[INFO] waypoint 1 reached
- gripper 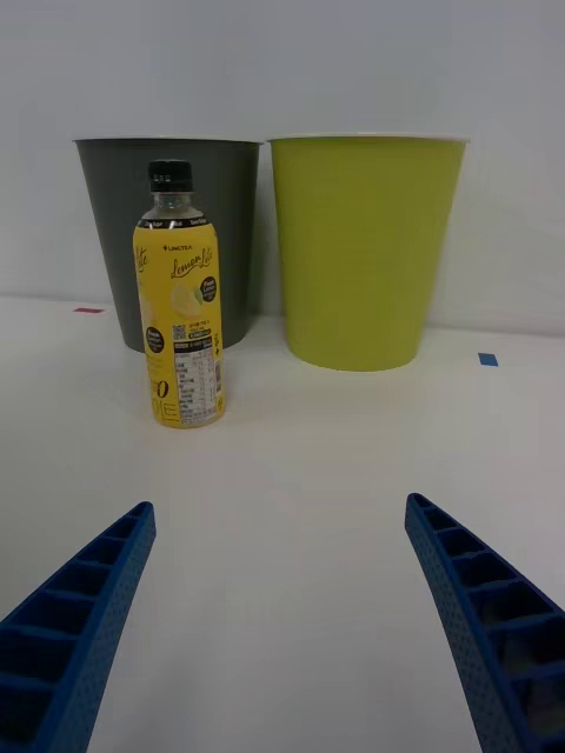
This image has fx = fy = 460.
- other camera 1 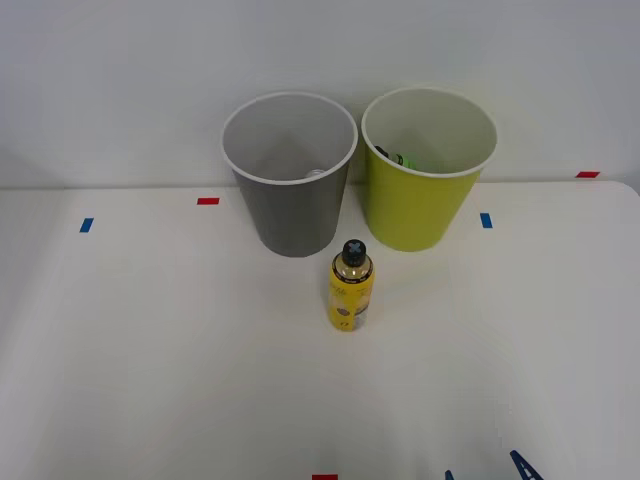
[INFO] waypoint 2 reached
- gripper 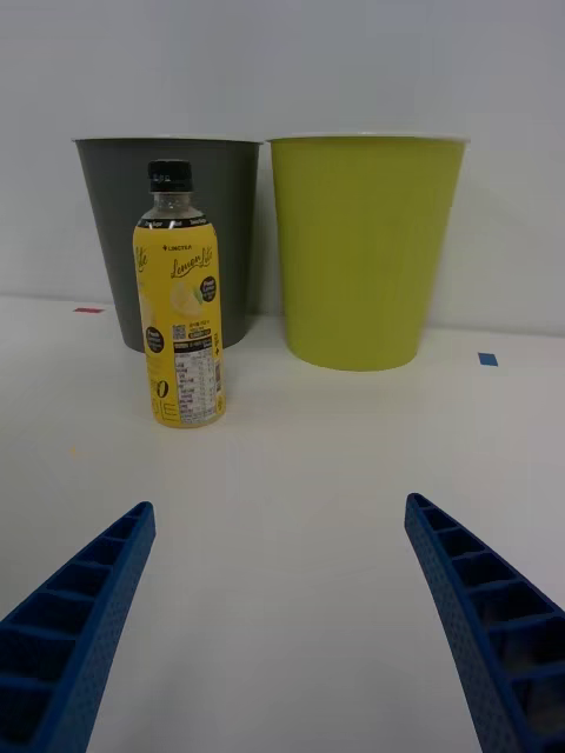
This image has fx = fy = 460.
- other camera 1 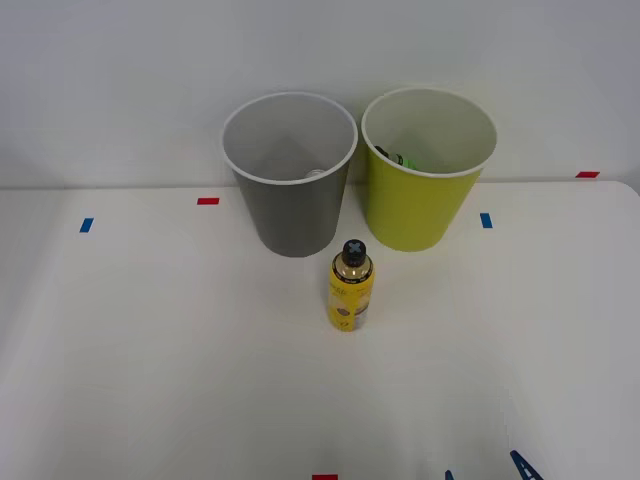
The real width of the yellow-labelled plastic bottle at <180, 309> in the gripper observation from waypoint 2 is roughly 6.0 cm.
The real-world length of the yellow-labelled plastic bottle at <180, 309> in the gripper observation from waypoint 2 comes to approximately 20.3 cm.
